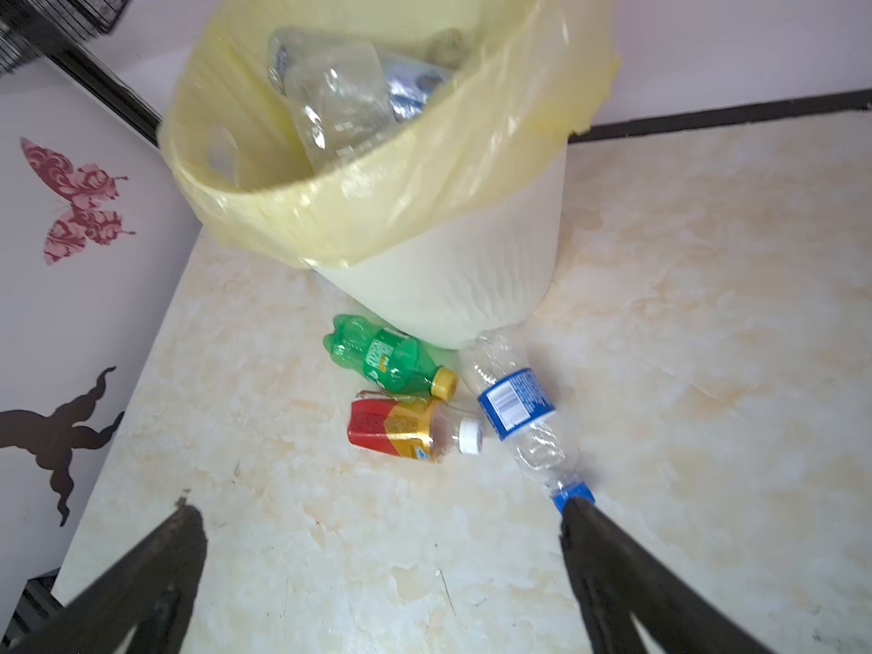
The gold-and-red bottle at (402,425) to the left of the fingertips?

No.

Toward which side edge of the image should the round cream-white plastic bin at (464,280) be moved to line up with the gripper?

Left.

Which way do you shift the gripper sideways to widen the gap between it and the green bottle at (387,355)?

Left.

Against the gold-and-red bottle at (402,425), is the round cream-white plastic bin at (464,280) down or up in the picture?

Up.

